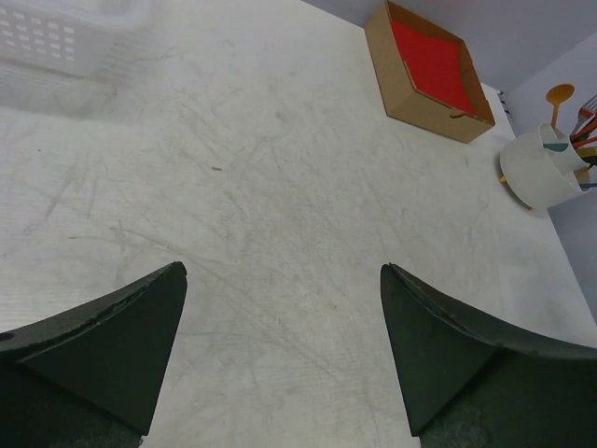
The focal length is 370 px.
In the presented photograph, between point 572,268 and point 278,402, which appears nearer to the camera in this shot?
point 278,402

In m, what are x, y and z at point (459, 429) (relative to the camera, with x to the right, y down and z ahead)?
(0.035, 0.044, 0.078)

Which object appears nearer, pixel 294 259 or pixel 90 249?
pixel 90 249

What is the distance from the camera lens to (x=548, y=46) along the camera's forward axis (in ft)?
2.606

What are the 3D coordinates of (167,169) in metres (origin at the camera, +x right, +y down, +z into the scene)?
(-0.127, -0.058, 0.360)

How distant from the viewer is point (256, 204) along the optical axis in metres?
0.397

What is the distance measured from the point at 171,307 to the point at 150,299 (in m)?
0.020

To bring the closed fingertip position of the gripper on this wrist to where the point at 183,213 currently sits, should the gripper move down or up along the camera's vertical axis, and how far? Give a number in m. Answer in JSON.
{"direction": "up", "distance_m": 0.031}

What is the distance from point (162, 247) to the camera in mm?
329

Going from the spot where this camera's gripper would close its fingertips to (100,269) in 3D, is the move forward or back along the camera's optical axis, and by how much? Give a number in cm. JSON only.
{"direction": "forward", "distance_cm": 14.6}

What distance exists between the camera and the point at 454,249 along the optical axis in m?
0.543

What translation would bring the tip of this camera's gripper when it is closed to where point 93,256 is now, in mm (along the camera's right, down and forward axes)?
(-161, 6, 148)

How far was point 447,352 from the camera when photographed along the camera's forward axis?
8.5 cm

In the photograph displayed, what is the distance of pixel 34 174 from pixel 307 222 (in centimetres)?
26.3

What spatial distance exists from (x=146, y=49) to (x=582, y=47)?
0.901 meters

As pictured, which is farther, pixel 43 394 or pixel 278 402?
pixel 278 402

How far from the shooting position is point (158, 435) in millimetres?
271

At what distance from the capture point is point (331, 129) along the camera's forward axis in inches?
20.01

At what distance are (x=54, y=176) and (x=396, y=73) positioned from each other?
0.494 m

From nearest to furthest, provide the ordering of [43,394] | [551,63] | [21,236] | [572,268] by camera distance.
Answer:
[43,394], [21,236], [572,268], [551,63]

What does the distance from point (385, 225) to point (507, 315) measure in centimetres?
24.7

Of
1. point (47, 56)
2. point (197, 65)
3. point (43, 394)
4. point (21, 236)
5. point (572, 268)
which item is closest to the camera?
point (43, 394)

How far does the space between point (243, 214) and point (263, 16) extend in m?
0.329

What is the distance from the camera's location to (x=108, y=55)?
37.6 cm

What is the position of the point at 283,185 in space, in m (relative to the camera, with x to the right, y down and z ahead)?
(-0.016, -0.050, 0.426)

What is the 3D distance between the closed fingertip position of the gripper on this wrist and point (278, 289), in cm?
22.6

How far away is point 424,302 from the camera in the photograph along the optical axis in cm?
10.1
